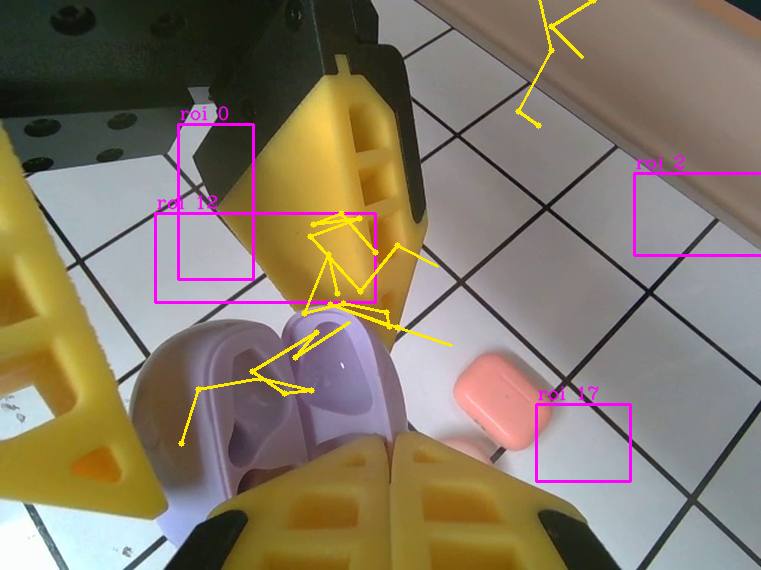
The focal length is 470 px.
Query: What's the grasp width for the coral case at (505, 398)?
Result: A gripper closing on the coral case at (505, 398) needs an opening of about 0.059 m.
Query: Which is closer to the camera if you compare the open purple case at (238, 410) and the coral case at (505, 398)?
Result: Between the open purple case at (238, 410) and the coral case at (505, 398), the one more in the foreground is the open purple case.
